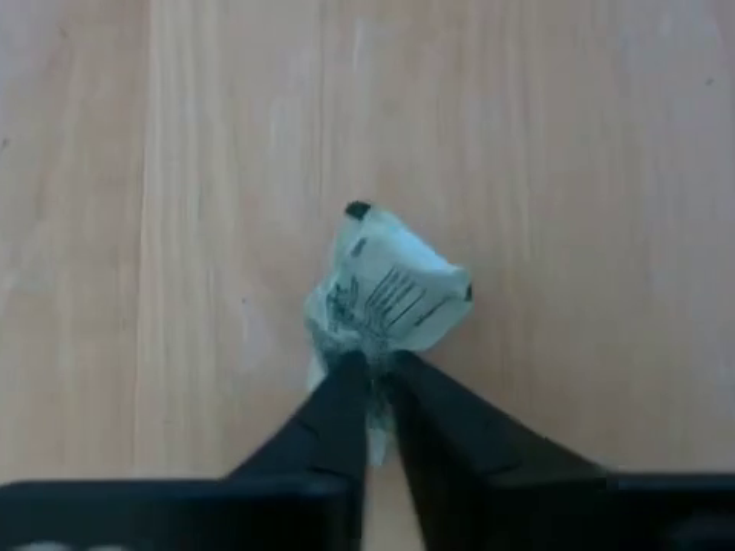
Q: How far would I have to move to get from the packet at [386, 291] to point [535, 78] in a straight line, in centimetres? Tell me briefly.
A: Straight line: 5.3 centimetres.
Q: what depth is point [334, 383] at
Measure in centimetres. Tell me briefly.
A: 8.8 centimetres, roughly.
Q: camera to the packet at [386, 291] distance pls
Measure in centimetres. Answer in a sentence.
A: I'd estimate 10.7 centimetres.
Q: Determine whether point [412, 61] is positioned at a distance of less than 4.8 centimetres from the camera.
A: No
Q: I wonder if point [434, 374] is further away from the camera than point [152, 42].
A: No
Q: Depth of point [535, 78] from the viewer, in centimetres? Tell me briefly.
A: Estimated at 10.5 centimetres.
